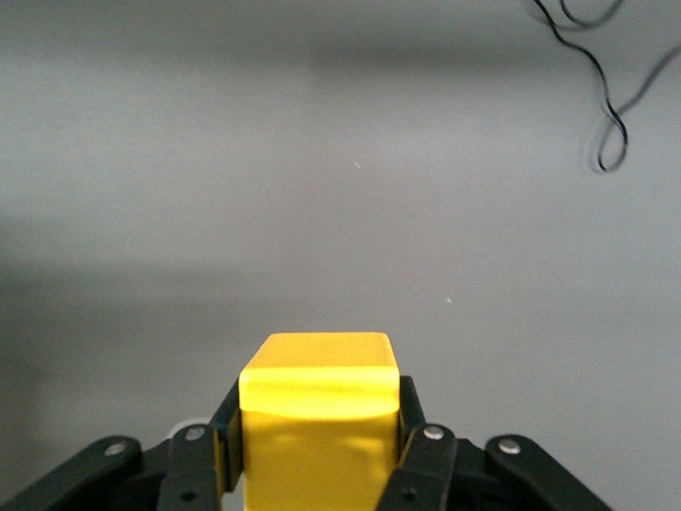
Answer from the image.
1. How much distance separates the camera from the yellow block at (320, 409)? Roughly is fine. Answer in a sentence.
From where the picture was taken, the yellow block at (320, 409) is about 126 mm away.
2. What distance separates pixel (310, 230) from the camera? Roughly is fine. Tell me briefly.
The camera is separated from pixel (310, 230) by 564 mm.
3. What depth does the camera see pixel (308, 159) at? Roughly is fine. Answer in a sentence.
As far as I can tell, pixel (308, 159) is 543 mm from the camera.
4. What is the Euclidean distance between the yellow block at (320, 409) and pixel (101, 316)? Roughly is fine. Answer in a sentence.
The direct distance between the yellow block at (320, 409) and pixel (101, 316) works out to 572 mm.
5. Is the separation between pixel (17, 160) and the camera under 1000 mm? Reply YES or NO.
YES
